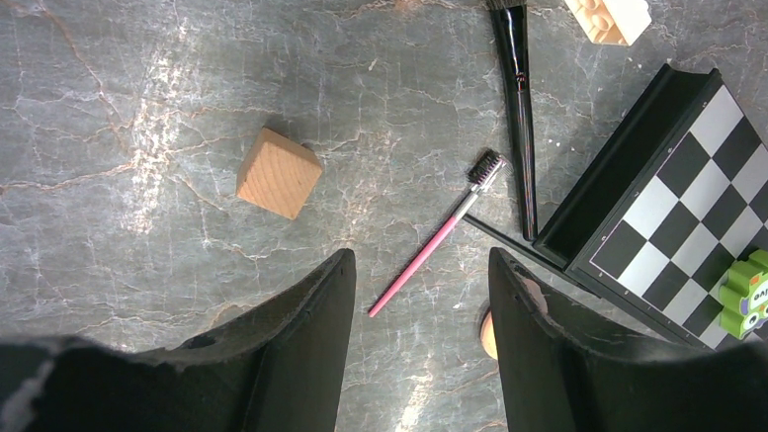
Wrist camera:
(1) A shout from the camera bounces off each object. Which of the wooden cube at pixel (281, 170) or the green toy block at pixel (758, 275) sends its echo back slower?
Solution: the green toy block
(2) Were the wrist camera rolled upside down about its lens axis, would the green toy block at pixel (758, 275) show up to the left or right of the wooden cube at pixel (281, 170)?
Solution: left
(3) Scanning upward from the bottom edge of the image, which of the green toy block at pixel (758, 275) or the wooden cube at pixel (281, 170) do you hit last?
Solution: the wooden cube
(4) If a loop walks image rows from top to bottom, which of the wooden cube at pixel (281, 170) or the green toy block at pixel (758, 275) does it hit first?
Solution: the wooden cube
(5) After mirroring the image horizontally, which of the two has the larger x coordinate, the wooden cube at pixel (281, 170) or the green toy block at pixel (758, 275)?
Solution: the wooden cube
